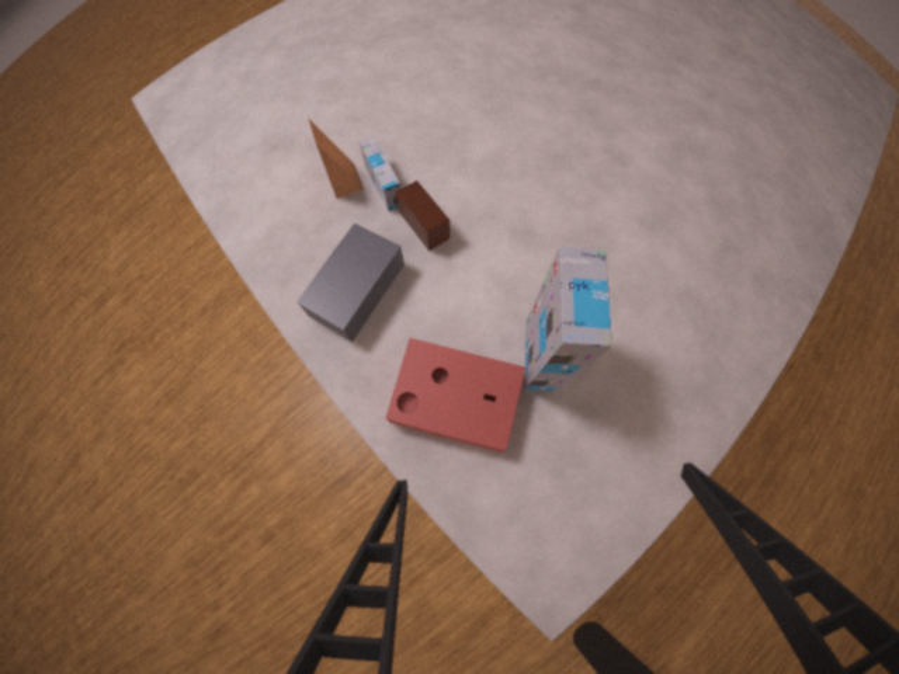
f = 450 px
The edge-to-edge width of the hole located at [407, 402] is 2.2 cm.
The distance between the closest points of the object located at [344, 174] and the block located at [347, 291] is 7.7 cm.
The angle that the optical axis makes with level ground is 72 deg.
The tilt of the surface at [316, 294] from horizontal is 0 deg.
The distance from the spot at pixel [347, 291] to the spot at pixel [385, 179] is 14.6 cm.
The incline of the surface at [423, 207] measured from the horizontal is 0 deg.
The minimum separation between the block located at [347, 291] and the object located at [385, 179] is 5.2 cm.
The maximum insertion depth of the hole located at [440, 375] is 1.6 cm.
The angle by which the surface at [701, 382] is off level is 0 deg.
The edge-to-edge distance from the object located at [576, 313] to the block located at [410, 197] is 13.4 cm.
